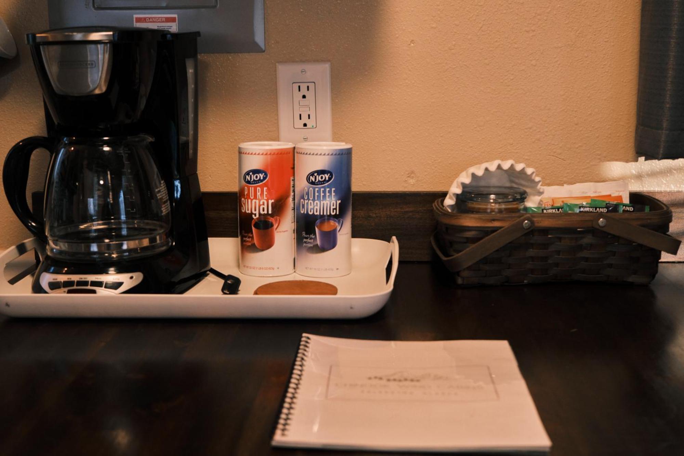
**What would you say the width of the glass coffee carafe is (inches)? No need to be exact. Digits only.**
8

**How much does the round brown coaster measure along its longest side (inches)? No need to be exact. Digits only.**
4

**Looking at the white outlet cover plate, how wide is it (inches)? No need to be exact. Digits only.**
3

